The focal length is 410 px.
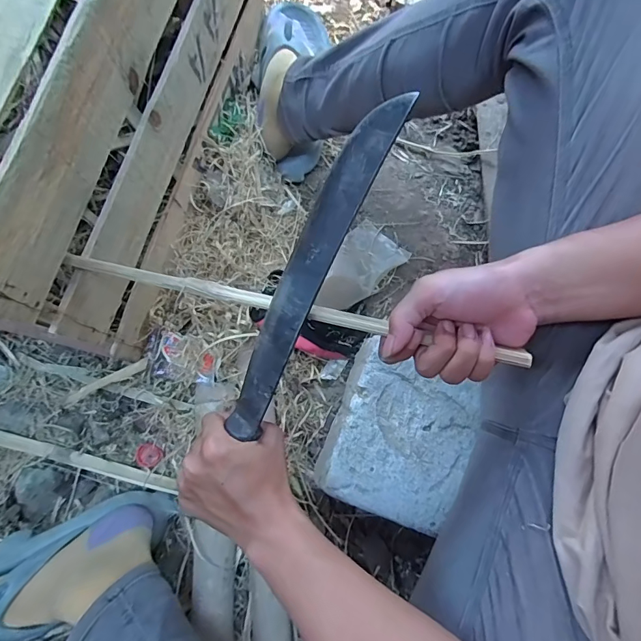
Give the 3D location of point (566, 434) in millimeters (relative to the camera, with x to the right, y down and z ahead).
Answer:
(183, 85, 307)

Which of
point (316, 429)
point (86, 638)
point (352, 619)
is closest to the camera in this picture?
point (352, 619)

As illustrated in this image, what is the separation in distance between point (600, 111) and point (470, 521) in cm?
34.2

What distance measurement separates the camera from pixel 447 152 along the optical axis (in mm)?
680

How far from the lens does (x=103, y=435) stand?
0.57 m

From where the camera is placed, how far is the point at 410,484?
461mm

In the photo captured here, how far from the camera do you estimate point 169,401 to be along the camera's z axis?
565 millimetres

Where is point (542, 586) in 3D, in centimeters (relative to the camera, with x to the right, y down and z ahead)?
(16.1, 19.2, 29.8)

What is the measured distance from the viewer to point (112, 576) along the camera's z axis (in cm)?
43.9

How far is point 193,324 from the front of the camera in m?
0.57

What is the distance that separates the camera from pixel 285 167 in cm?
64.1

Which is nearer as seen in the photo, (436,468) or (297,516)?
(297,516)

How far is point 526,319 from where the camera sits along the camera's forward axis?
0.31 m

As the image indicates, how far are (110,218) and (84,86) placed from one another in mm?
122

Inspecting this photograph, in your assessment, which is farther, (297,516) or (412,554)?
(412,554)

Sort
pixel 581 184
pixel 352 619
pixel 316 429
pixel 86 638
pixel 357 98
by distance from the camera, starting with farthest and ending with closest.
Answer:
pixel 316 429 → pixel 357 98 → pixel 86 638 → pixel 581 184 → pixel 352 619

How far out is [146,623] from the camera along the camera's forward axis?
41.1 cm

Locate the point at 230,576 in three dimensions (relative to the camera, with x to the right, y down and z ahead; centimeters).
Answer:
(-10.8, 30.8, 49.4)

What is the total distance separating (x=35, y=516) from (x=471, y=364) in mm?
583

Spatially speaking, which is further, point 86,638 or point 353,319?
point 86,638

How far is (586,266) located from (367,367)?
0.25m

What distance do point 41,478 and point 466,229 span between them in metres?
0.70

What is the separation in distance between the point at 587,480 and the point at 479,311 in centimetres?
14.4
